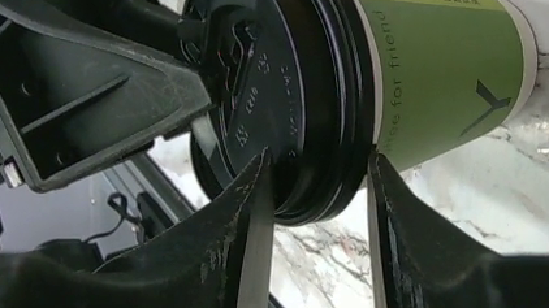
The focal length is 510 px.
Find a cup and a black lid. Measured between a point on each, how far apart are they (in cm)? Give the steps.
Cup: pixel (328, 61), depth ≈ 13.1 cm
Black lid: pixel (276, 38), depth ≈ 13.5 cm
Offset in the image plane ≈ 1.5 cm
Depth offset = 13.5 − 13.1 = 0.4 cm
Distance = √(offset in the image plane² + depth offset²) = √(1.5² + 0.4²) = 1.6 cm
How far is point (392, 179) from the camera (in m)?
0.122
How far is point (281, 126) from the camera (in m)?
0.139
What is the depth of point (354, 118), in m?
0.130
